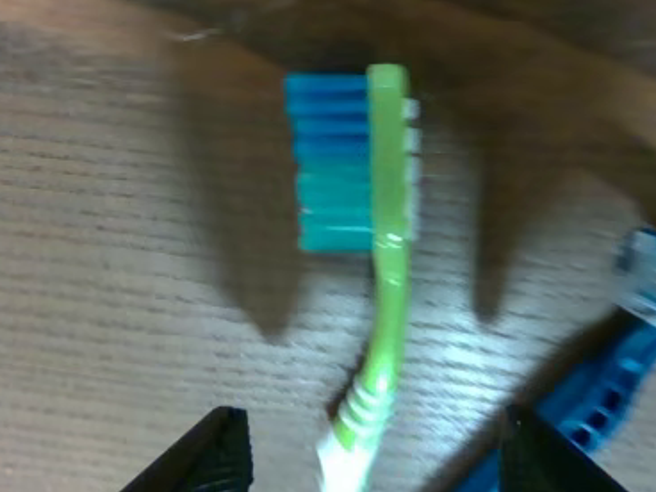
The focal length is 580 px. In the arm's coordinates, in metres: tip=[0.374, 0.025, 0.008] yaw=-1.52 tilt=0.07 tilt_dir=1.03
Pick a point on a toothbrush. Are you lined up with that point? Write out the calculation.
Toothbrush: pixel (352, 113)
Where the gripper would land: (358, 372)
Error right in the image ~ -0.001 m
Error up in the image ~ 0.050 m
Image right, in the arm's axes = (cos(yaw), sin(yaw)) = (cos(-1.52), sin(-1.52)) = (0.051, -0.999)
Image up, in the arm's axes = (-sin(yaw), cos(yaw)) = (0.999, 0.051)
Move = error right * image right + error up * image up = -0.001 * (0.051, -0.999) + 0.050 * (0.999, 0.051) = (0.050, 0.004) m
Goal = tip + move = (0.374, 0.025) + (0.050, 0.004) = (0.424, 0.029) m
Distance to move = sqrt(0.050**2 + 0.004**2) = 0.050 m
Lined up (within 0.02 m)? 0.050 >= 0.02, so no
